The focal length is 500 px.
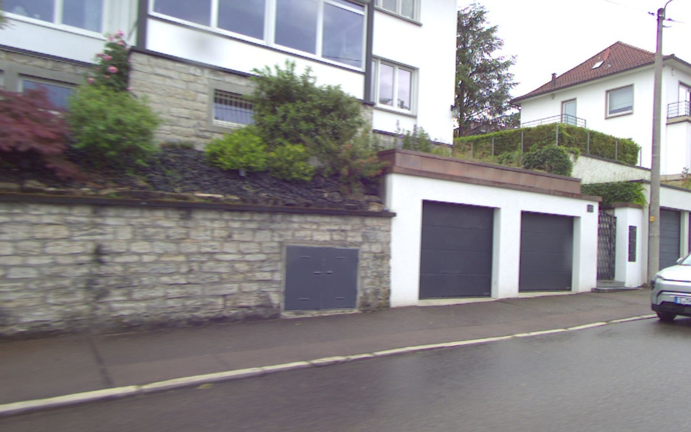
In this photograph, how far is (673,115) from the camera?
27199mm

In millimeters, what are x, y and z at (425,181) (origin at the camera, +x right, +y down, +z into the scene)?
(1716, -712, 10586)

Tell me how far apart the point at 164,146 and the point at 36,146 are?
7.65 feet

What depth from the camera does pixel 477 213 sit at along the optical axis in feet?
38.4

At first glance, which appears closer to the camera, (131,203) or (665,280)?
(131,203)

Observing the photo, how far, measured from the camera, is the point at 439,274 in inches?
435

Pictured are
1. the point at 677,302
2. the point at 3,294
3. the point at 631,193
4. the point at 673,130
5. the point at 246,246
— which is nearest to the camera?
the point at 3,294

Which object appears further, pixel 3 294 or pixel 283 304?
pixel 283 304

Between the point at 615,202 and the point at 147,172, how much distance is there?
13.3 m

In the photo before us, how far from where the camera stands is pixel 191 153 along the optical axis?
9112mm

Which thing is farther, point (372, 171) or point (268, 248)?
point (372, 171)

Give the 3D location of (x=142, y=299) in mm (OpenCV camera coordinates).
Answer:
(-3027, 1202, 7419)

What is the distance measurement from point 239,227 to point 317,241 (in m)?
1.51

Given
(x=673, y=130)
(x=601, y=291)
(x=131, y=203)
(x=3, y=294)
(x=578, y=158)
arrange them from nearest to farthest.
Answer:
1. (x=3, y=294)
2. (x=131, y=203)
3. (x=601, y=291)
4. (x=578, y=158)
5. (x=673, y=130)

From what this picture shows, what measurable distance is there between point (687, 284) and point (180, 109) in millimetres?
10646

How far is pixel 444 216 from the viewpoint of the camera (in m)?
11.2

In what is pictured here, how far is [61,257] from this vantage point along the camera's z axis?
22.5 ft

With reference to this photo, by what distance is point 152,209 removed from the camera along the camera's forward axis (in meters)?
7.57

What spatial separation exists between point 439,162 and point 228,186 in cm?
493

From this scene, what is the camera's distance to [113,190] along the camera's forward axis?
24.4 feet

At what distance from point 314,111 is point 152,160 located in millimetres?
3588

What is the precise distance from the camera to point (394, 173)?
1012 cm

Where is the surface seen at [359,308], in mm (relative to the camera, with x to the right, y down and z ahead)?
(259, 1687, 9336)
